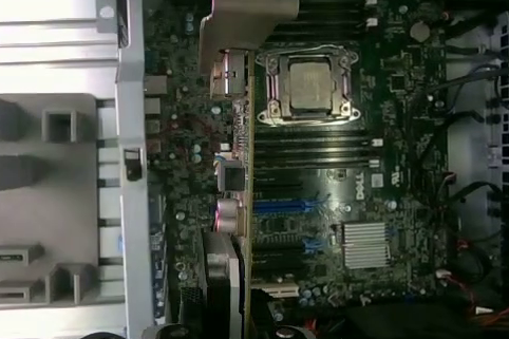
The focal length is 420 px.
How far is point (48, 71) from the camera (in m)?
0.412
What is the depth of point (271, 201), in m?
0.407
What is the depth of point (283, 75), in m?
0.399
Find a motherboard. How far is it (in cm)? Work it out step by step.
Location: (345, 163)
Opposite edges: (295, 40), (308, 308)
Span in the image = √((308 - 295)² + (308 - 40)²) = 268 px
Real span ≈ 26.2 cm
Depth = focal length · real span / span in the image = 420 · 26.2 / 268 = 41.1 cm
